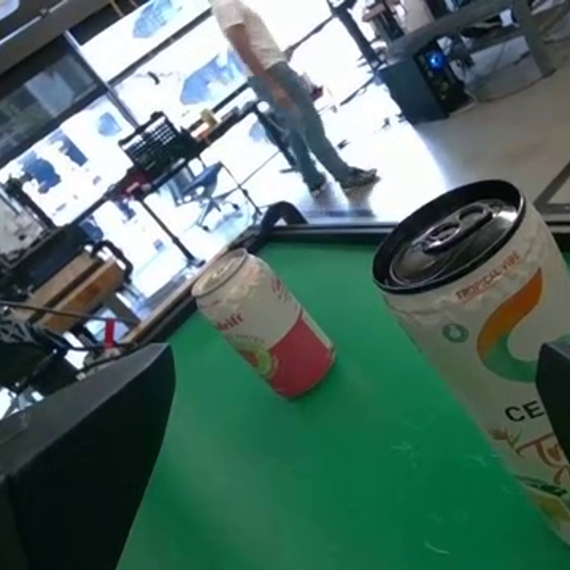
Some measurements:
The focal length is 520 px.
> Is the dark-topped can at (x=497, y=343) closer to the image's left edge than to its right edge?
No.
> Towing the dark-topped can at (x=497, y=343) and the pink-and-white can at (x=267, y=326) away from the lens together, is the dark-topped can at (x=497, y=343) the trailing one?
Yes.
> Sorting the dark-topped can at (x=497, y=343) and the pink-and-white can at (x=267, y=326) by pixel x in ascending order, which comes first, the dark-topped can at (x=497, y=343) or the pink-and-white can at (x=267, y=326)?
The pink-and-white can.
